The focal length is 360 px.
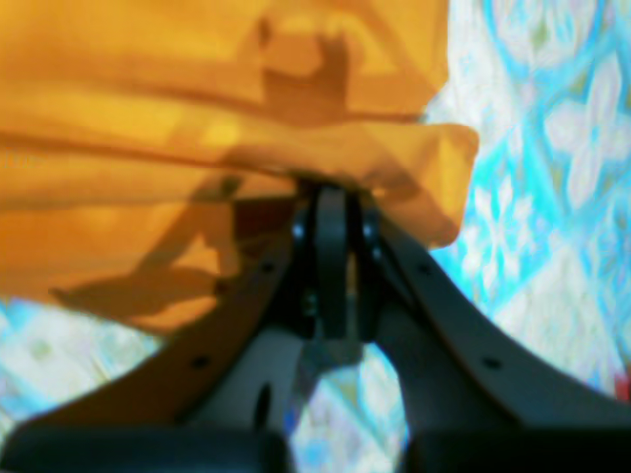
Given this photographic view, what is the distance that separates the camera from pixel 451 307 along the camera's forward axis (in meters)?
0.069

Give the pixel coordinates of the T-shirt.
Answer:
(118,131)

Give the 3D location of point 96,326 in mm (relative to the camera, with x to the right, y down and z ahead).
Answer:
(-88, 36, 152)

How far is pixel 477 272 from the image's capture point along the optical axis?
0.212 m

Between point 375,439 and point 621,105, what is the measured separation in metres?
0.264

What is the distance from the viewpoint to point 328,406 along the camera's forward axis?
0.201m

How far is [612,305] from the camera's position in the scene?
0.253 metres

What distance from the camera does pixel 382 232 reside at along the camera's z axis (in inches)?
3.84

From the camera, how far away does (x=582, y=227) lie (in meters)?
0.229

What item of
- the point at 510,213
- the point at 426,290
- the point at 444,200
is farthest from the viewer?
the point at 510,213

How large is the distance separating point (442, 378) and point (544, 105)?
20.4 cm

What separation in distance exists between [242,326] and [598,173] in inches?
10.28

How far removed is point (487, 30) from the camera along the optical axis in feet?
0.602

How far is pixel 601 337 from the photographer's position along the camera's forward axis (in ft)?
0.840

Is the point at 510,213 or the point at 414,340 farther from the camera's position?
the point at 510,213

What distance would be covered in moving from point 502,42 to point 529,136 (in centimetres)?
5.5

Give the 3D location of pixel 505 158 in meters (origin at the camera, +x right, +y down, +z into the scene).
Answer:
(0.110, -0.045, 0.202)

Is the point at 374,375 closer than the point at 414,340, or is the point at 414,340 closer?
the point at 414,340
